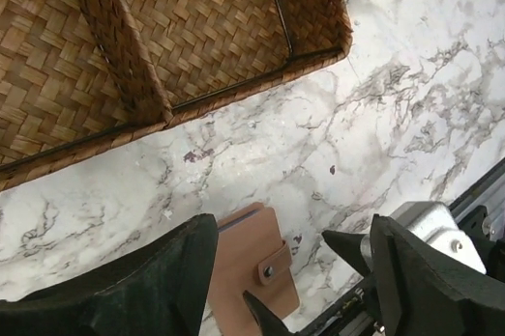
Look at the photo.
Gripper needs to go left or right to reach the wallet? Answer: Compared with the jaws, the wallet is off to the left.
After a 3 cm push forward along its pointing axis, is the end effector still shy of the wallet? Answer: Yes
